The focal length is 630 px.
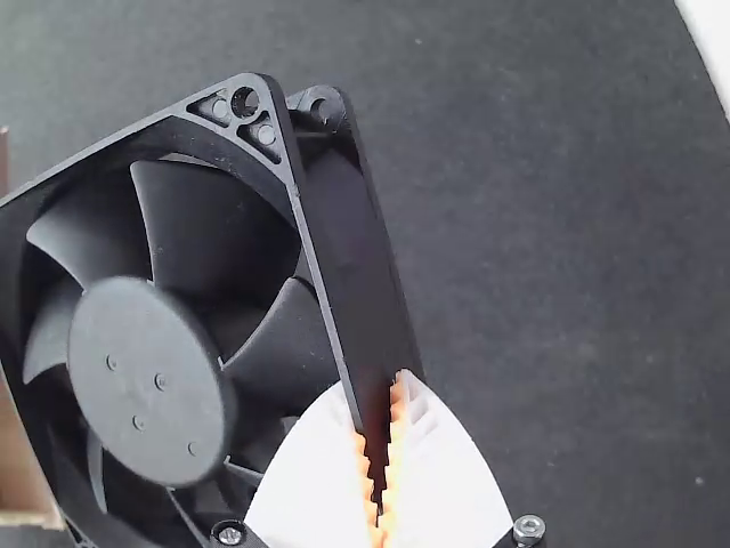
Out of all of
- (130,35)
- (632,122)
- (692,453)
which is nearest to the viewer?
(692,453)

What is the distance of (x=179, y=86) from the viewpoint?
434mm

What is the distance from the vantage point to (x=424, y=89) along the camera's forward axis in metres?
0.384

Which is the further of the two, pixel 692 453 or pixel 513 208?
pixel 513 208

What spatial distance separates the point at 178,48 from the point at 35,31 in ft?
0.731

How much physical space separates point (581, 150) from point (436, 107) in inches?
3.73

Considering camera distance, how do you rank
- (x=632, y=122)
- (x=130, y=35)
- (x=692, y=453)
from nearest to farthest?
(x=692, y=453), (x=632, y=122), (x=130, y=35)

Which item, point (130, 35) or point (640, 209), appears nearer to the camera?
point (640, 209)

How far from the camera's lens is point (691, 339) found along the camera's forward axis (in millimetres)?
316

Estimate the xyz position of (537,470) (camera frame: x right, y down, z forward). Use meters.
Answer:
(0.091, 0.102, 0.325)

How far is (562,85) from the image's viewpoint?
36.3cm

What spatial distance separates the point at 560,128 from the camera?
358 millimetres

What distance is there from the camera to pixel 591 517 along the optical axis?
0.311 meters

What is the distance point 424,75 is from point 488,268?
0.134 meters

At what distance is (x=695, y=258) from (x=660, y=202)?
40 mm

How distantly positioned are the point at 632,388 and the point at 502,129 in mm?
173

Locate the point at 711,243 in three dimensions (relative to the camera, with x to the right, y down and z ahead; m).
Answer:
(0.200, -0.026, 0.322)

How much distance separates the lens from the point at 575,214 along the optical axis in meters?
0.347

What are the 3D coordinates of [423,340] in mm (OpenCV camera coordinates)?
(28, 30, 353)

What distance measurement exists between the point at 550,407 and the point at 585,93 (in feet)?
0.636

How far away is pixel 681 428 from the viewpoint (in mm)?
307

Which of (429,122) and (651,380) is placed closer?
(651,380)

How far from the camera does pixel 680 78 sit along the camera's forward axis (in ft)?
1.130
